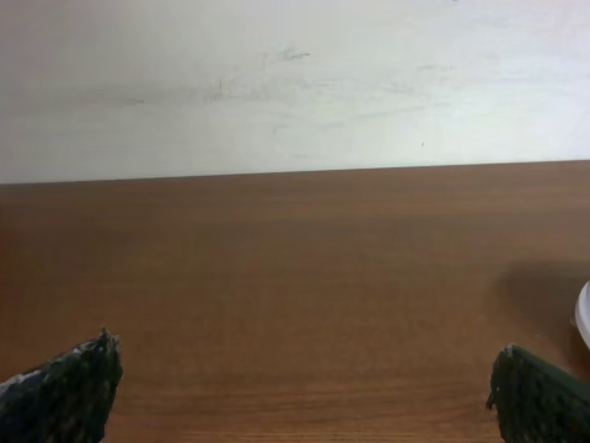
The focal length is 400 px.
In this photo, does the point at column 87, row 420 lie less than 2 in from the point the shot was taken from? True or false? False.
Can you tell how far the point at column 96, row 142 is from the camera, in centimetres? 63.4 cm.
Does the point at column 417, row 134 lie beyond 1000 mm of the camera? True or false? False.
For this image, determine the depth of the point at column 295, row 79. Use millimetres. 564 mm.
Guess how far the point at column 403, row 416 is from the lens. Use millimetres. 262 mm.
